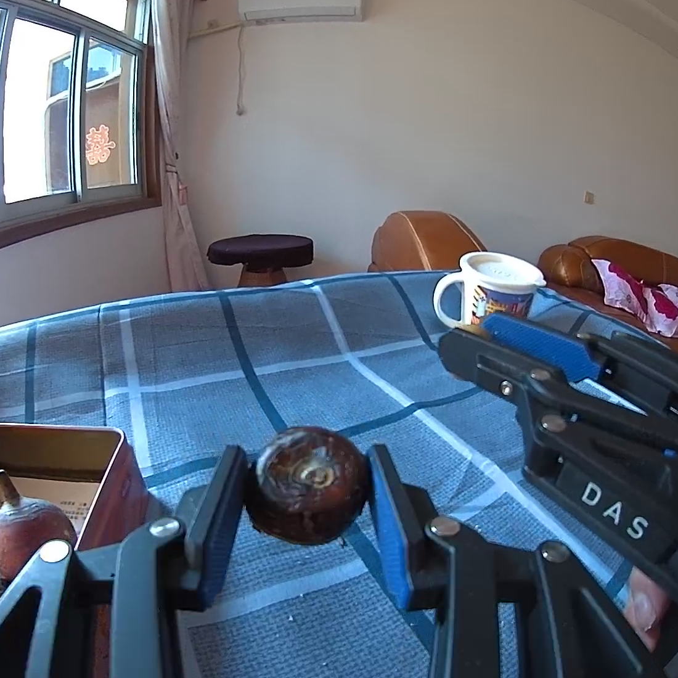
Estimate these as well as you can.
Give the depth of the dark brown round fruit seen at (x=310, y=482) relative to the camera. (Unit: cm) Round it. Spell it out.
=> ten centimetres
How far should the jaws open to grab the dark brown round fruit seen at (x=310, y=482) in cm? Round it. Spell it out.
=> three centimetres
